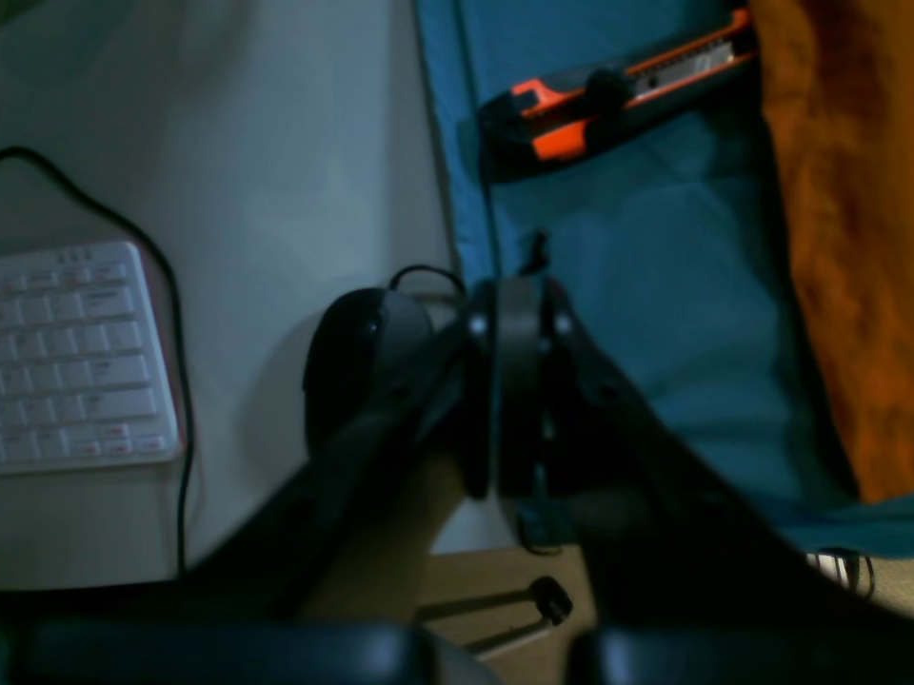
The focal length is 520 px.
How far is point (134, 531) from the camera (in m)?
0.299
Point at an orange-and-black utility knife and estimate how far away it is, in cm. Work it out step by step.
Position in the image: (580, 107)
Edges: (484, 142), (757, 49)
Span in pixels = sqrt((757 - 484)^2 + (142 - 49)^2) = 288 px
Real span: about 13.5 cm
Depth = focal length * real span / span in pixels = 520 * 13.5 / 288 = 24.4 cm
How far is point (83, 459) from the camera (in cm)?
29.1
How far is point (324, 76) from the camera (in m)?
0.270
